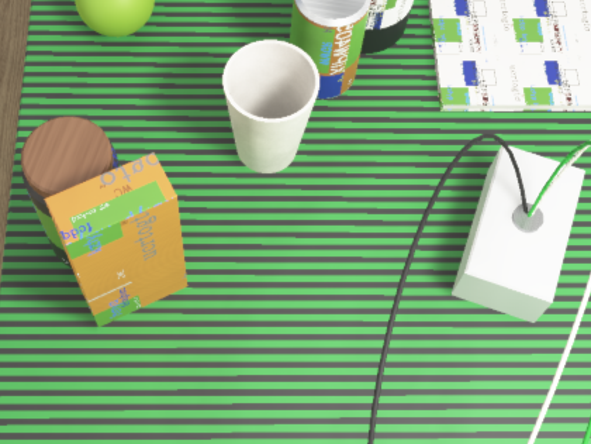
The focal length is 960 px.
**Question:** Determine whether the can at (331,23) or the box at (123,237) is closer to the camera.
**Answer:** the box

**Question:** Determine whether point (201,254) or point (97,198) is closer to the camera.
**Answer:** point (97,198)

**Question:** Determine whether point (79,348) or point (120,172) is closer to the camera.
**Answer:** point (120,172)

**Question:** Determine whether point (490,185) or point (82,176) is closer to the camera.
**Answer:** point (82,176)

